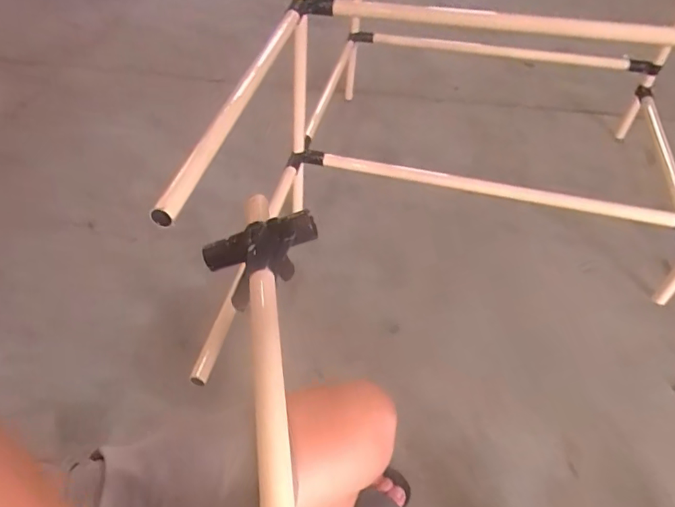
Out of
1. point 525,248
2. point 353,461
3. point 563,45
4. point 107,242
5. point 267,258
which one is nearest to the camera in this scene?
point 353,461

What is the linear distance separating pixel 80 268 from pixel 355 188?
0.734 metres

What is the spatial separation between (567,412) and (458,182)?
1.643ft

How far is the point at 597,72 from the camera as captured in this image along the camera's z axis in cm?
166.9

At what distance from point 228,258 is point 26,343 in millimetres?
806

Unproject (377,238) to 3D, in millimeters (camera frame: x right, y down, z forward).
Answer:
(93, -38, 1369)

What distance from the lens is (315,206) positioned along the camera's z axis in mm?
1370

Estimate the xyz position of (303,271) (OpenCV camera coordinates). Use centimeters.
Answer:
(-8.8, 4.3, 128.1)

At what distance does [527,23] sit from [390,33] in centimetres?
74.7

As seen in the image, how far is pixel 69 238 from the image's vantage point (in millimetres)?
1262

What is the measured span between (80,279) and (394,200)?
819mm

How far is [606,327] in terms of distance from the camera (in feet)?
4.151

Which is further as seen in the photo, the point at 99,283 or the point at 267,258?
the point at 99,283

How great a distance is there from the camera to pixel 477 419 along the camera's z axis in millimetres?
1080

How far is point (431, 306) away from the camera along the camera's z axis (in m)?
1.290

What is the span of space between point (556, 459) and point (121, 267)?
39.03 inches

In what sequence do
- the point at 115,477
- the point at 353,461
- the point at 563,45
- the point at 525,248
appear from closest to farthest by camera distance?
the point at 115,477
the point at 353,461
the point at 525,248
the point at 563,45

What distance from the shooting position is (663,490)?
38.98 inches

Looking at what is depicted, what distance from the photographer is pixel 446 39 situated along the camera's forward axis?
1.654 m

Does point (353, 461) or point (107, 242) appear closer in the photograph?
point (353, 461)

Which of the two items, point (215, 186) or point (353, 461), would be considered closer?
point (353, 461)

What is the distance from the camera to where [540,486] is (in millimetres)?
975

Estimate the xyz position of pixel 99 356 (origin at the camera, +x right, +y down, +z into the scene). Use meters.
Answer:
(-0.530, 0.229, 1.104)
